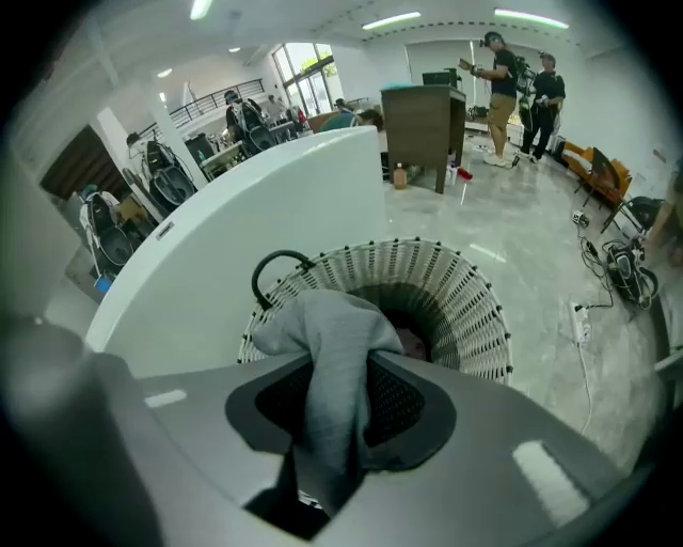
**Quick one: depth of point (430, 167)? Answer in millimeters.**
approx. 970 millimeters

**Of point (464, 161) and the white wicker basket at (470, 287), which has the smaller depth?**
the white wicker basket at (470, 287)

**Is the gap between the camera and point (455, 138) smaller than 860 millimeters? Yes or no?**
no

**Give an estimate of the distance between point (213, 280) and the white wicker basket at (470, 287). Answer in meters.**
approx. 0.431 meters

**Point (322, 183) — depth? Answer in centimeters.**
approx. 32.0 centimeters

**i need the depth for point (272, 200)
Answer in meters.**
approx. 0.249 meters

